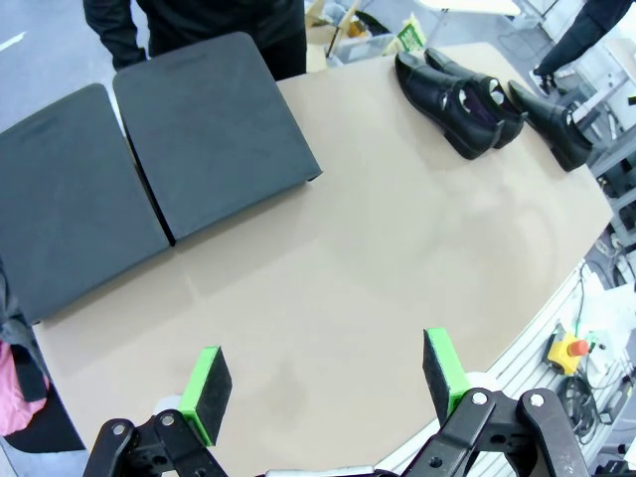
- point (327, 343) observed depth: 47 centimeters
- point (621, 122) camera depth: 233 centimeters
- more distant: point (459, 423) or point (513, 40): point (513, 40)
- point (559, 18) z distance from camera: 275 centimeters
- camera depth of point (460, 437): 8 centimeters
- point (438, 462) distance from lens: 7 centimeters
- point (621, 122) / point (459, 423) distance: 373 centimeters
